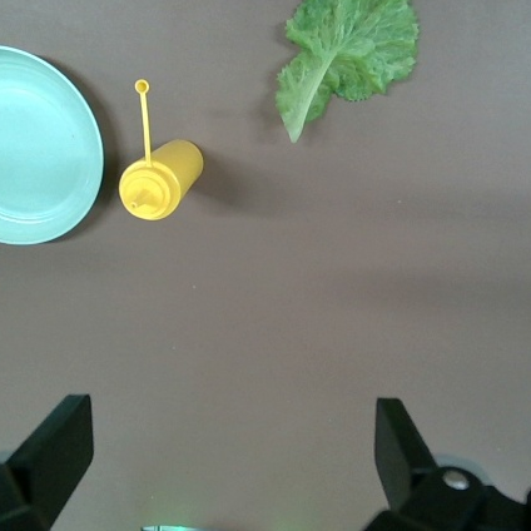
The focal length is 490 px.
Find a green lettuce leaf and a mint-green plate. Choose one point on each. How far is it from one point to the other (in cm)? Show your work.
Green lettuce leaf: pixel (355, 29), depth: about 44.7 cm
Mint-green plate: pixel (6, 145), depth: about 50.1 cm
Difference in the image plane: about 36.6 cm
Depth difference = 50.1 - 44.7 = 5.4 cm
Total distance = sqrt(difference in the image plane^2 + depth difference^2) = sqrt(36.6^2 + 5.4^2) = 37.0 cm
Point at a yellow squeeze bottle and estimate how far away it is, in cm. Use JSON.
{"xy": [157, 180], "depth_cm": 36.1}
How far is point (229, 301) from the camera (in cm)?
55.1
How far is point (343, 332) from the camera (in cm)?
55.7
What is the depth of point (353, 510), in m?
0.632
